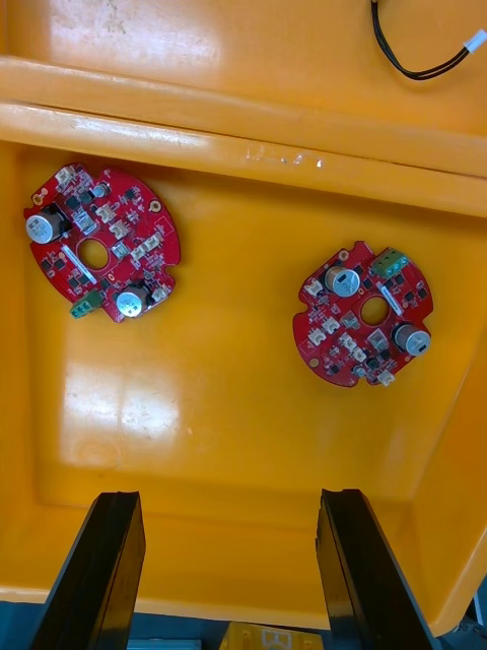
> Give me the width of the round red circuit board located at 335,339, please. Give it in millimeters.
I'd estimate 90 mm.
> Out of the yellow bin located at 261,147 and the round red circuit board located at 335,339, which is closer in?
The yellow bin, by the look of it.
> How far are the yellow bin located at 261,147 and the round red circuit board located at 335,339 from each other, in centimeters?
Straight line: 13.2 cm.
